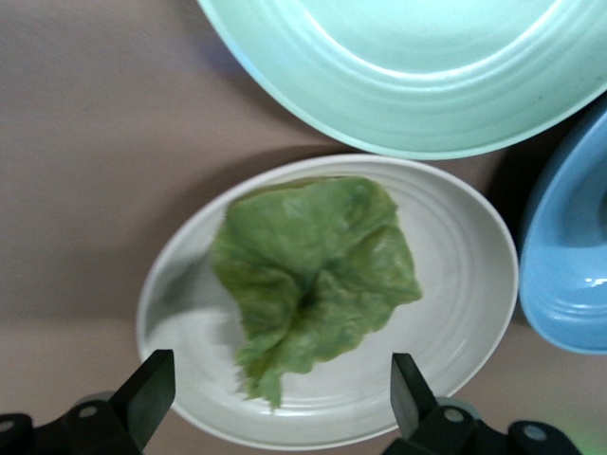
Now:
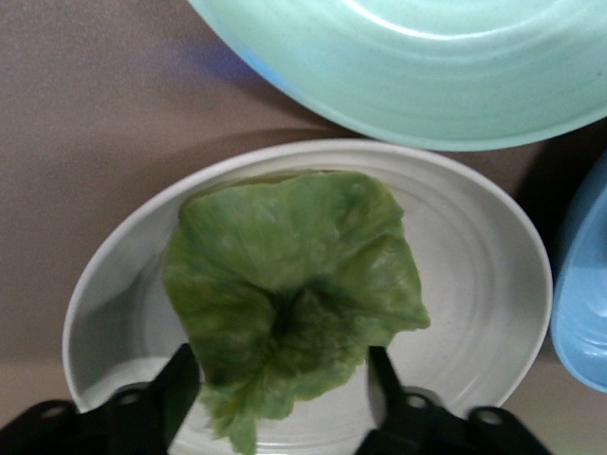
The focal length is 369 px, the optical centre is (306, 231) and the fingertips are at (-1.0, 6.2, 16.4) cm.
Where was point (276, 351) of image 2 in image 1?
[299, 320]
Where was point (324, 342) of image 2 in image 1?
[338, 314]
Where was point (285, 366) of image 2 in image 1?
[306, 332]
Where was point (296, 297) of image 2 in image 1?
[315, 276]
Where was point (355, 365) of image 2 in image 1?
[363, 333]
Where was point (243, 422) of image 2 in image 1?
[273, 375]
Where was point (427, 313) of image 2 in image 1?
[419, 286]
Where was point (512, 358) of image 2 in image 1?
[491, 325]
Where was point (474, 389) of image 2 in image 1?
[463, 352]
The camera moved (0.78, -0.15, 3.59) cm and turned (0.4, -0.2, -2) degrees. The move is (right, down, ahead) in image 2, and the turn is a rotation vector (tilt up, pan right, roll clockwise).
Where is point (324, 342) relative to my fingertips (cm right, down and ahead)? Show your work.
Same point in image 1: (338, 314)
Lens distortion: small
Without the rotation = (338, 314) rotated by (-0.4, 0.2, 2) degrees = (336, 318)
Disparity in y = 318 − 342 = -24 px
Pixels from centre = 318 − 231 = 87 px
Depth = (focal length × move down − pixels from centre × move ahead) / disparity = (369 × (-0.15) − 87 × 3.59) / (-24) = (-55.35 − 312.33) / (-24) = -367.68 / (-24) = 15.3 cm
Right of the camera = (x − centre x) × depth / focal length = (324 − 306) × 15.3 / 369 = 0.7 cm
Down from the camera = (y − centre y) × depth / focal length = (342 − 231) × 15.3 / 369 = 4.6 cm
From the fingertips = (right, down, depth) − fingertips = (0.7, 4.6, 15.3) − (-1.0, 6.2, 16.4) = (1.7, -1.6, -1.1) cm
Between the fingers? maybe
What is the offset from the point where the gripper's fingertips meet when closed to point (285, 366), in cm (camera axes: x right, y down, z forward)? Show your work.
Same point in image 1: (306, 332)
Lens distortion: small
Without the rotation = (306, 332) rotated by (-0.4, 0.2, 2) degrees = (304, 335)
Disparity in y = 335 − 366 = -31 px
Pixels from centre = 335 − 231 = 104 px
Depth = (focal length × move down − pixels from centre × move ahead) / disparity = (369 × (-0.15) − 104 × 3.59) / (-31) = (-55.35 − 373.36) / (-31) = -428.71 / (-31) = 13.8 cm
Right of the camera = (x − centre x) × depth / focal length = (285 − 306) × 13.8 / 369 = -0.8 cm
Down from the camera = (y − centre y) × depth / focal length = (366 − 231) × 13.8 / 369 = 5.0 cm
From the fingertips = (right, down, depth) − fingertips = (-0.8, 5.0, 13.8) − (-1.0, 6.2, 16.4) = (0.2, -1.2, -2.6) cm
Between the fingers? maybe
